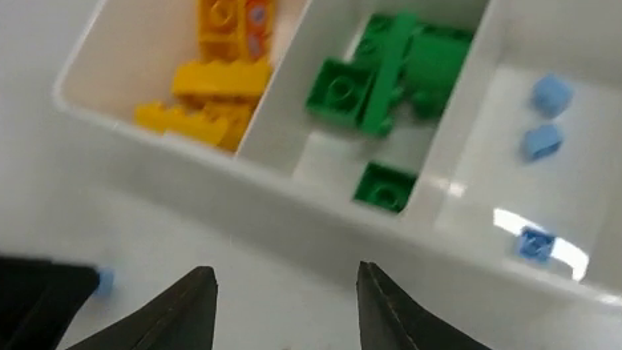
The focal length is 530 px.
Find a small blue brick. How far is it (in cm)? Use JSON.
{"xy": [550, 92], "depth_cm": 25.7}
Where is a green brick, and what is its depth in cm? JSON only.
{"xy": [342, 85], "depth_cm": 29.1}
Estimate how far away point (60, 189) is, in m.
0.372
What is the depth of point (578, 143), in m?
0.262
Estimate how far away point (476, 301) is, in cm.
26.2
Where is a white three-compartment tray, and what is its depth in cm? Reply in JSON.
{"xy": [610, 5], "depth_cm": 22.7}
